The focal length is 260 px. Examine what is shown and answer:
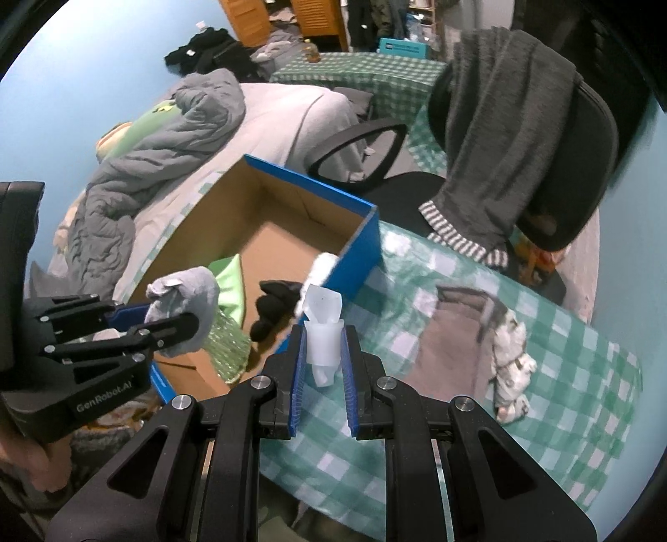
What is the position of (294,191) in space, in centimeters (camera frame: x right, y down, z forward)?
(-3.8, -10.6, 33.4)

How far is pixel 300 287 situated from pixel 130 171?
1.058 m

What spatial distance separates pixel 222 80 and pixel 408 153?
1.111 m

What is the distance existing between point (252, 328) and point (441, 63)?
5.693ft

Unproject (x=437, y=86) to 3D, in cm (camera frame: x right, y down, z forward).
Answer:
(26.0, -41.4, 42.9)

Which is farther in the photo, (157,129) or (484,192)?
(157,129)

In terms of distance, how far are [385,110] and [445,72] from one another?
40.54 inches

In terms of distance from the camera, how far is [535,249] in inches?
25.10

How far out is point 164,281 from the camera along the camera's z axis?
5.82 inches

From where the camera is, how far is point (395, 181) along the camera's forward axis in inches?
25.96

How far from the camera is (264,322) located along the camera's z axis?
12.51 inches

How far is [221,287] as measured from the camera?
35.5cm

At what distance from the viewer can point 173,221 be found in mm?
878

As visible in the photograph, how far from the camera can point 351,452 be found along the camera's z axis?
25.3 centimetres

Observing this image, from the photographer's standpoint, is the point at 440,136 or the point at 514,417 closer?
the point at 514,417

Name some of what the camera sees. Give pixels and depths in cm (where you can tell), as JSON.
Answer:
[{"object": "white patterned sock", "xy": [511, 361], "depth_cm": 21.4}, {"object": "checked tablecloth", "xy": [584, 384]}, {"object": "black office chair", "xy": [575, 138]}, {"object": "grey duvet", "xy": [166, 138], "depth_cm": 84.3}, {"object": "brown mitten", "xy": [452, 334], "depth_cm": 23.5}, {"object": "dark grey garment", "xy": [505, 125], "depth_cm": 35.3}]

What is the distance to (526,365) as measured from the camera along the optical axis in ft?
0.662

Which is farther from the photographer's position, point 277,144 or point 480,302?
point 277,144
